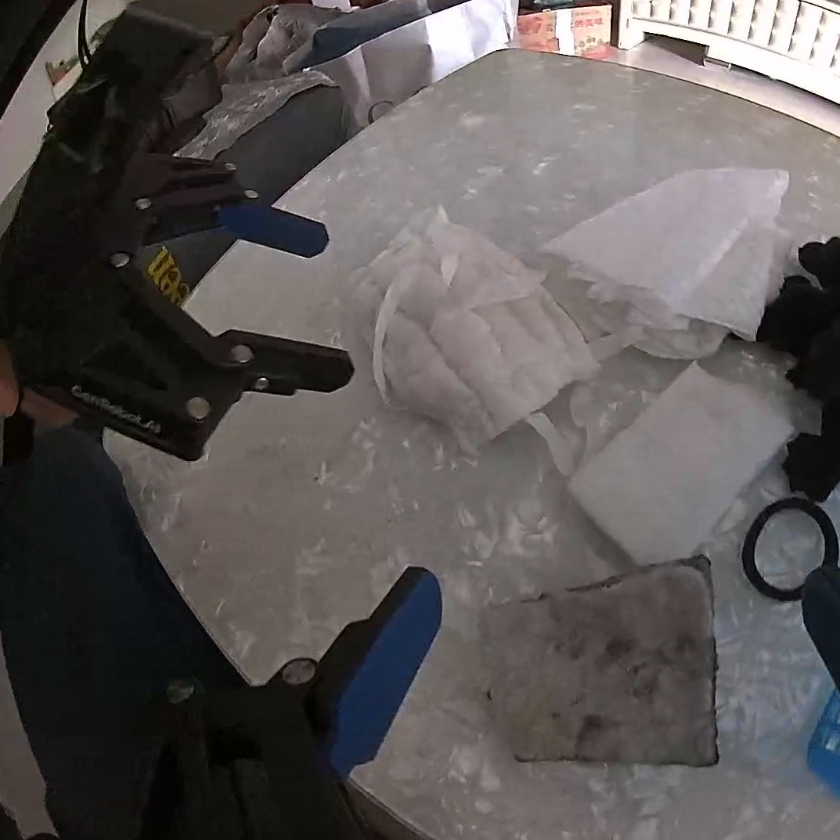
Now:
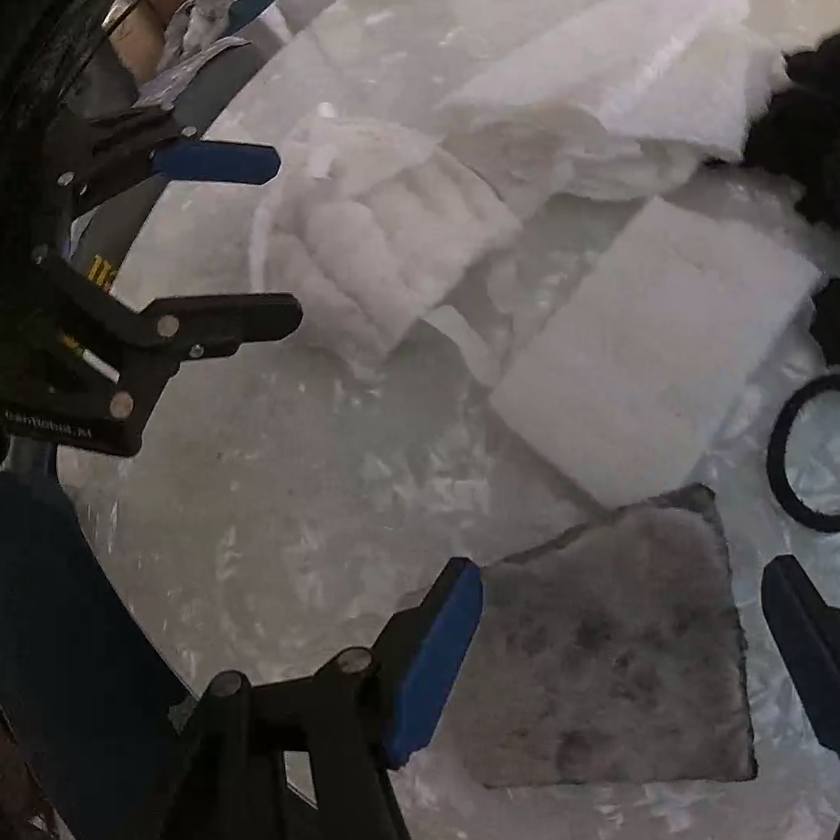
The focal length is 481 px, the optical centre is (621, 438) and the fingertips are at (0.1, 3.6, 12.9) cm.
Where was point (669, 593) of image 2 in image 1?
[675, 624]
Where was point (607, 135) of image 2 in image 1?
[670, 313]
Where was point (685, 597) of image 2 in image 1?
[684, 628]
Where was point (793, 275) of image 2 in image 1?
[776, 427]
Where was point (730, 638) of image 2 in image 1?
[708, 661]
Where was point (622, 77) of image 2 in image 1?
[685, 272]
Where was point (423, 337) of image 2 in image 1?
[516, 430]
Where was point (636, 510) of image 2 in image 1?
[659, 567]
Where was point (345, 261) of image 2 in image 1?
[467, 359]
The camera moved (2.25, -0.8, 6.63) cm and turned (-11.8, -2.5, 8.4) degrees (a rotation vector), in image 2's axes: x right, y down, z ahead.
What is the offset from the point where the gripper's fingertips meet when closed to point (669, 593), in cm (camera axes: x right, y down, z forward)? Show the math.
Match in image 1: (675, 624)
Lens distortion: too large to triangulate
Depth by eye ≈ 11.6 cm
Right of the camera ≈ 1.2 cm
Down from the camera ≈ 3.9 cm
From the fingertips = (right, down, depth) - fingertips = (1.2, 3.9, 11.6) - (0.1, 3.6, 12.9) = (1.1, 0.3, -1.3) cm
Would the fingertips close on that exact spot? yes
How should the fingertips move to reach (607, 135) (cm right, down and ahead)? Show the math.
Match in image 1: (670, 313)
Lens distortion: large, but it has little effect on this depth
With the camera's turn undone = (670, 313) rotated by (11.8, 2.5, -8.4) degrees = (668, 191)
Shift in x = 668 - 607 = 61 px
Pixels from centre = 668 - 621 = 47 px
Depth = (focal length · move right - pixels from centre · move ahead) / shift = (481 · 2.25 - 47 · 6.63) / 61 = (1082.25 - 311.61) / 61 = 770.64 / 61 = 12.6 cm
Right of the camera ≈ -0.4 cm
Down from the camera ≈ -9.3 cm
From the fingertips = (right, down, depth) - fingertips = (-0.4, -9.3, 12.6) - (0.1, 3.6, 12.9) = (-0.5, -12.9, -0.3) cm
Would the fingertips close on that exact spot? no
